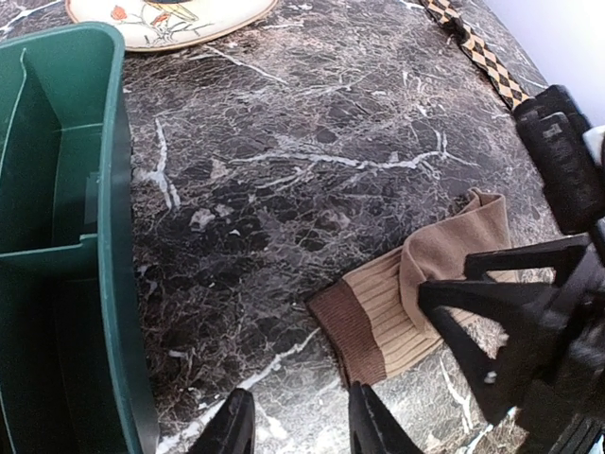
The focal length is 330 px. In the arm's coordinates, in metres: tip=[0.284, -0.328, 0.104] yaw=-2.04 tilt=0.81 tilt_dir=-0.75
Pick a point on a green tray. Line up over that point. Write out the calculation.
Green tray: at (77, 392)
Going straight down, the gripper lands at: (256, 372)
Gap right in the picture: about -0.106 m
Gap up in the picture: about -0.020 m
Picture right, in the arm's axes = (cos(yaw), sin(yaw)) = (cos(-2.04), sin(-2.04)) = (-0.452, -0.892)
Picture up, in the arm's axes = (-sin(yaw), cos(yaw)) = (0.892, -0.452)
Move = gap right * picture right + gap up * picture up = -0.106 * (-0.452, -0.892) + (-0.020) * (0.892, -0.452) = (0.030, 0.104) m
Target = tip + move = (0.284, -0.328) + (0.030, 0.104) = (0.314, -0.224) m
Length of the move = sqrt(0.030^2 + 0.104^2) = 0.108 m
Lined up already (within 0.02 m)? 0.108 >= 0.02, so no
